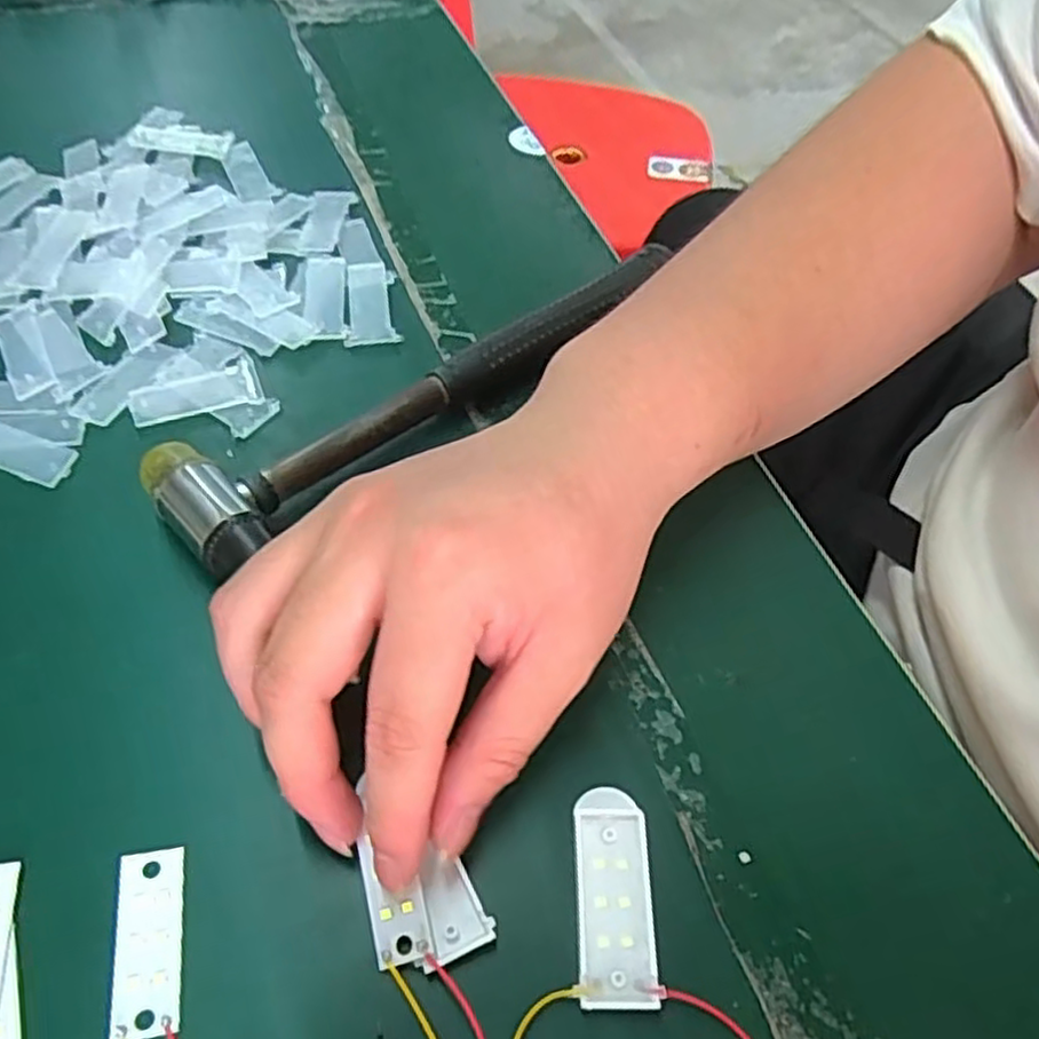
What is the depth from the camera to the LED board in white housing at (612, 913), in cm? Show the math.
Opposite edges: (613, 787), (620, 1011)
Real span parallel to the image plane ≈ 6.1 cm
Apparent span = √((620 − 613)² + (1011 − 787)²) = 224 px
Focal length ≈ 790 px
Depth = focal length × real span / apparent span = 790 × 6.1 / 224 = 21.5 cm
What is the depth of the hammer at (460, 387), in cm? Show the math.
Opposite edges: (189, 556), (661, 248)
Real span parallel to the image plane ≈ 21.5 cm
Apparent span = √((661 − 189)² + (556 − 248)²) = 564 px
Depth = focal length × real span / apparent span = 790 × 21.5 / 564 = 30.1 cm
